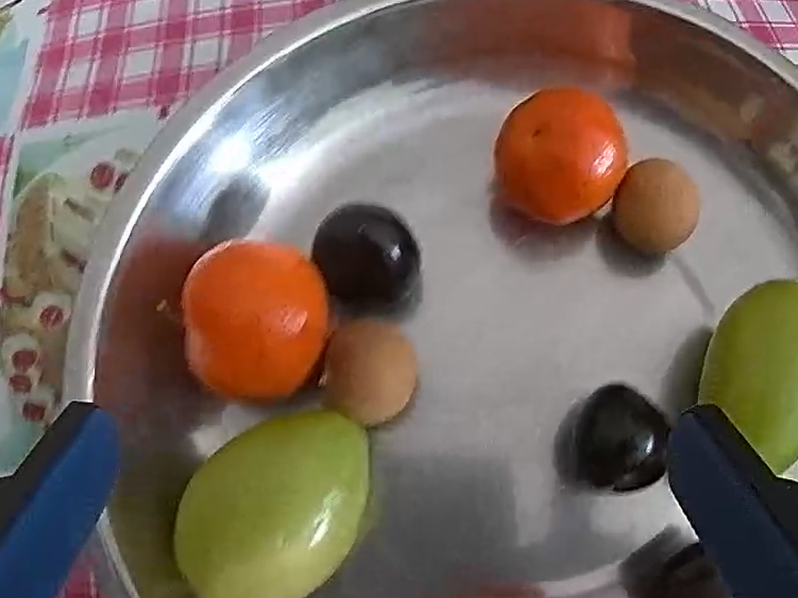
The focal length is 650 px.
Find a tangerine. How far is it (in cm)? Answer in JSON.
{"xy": [253, 301], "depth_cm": 14.4}
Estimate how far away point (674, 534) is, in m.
0.15
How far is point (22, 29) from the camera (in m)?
0.23
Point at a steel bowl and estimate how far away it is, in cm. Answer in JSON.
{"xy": [377, 100], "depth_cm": 19.5}
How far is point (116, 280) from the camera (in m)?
0.15
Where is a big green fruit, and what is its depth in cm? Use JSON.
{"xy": [271, 516], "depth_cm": 12.7}
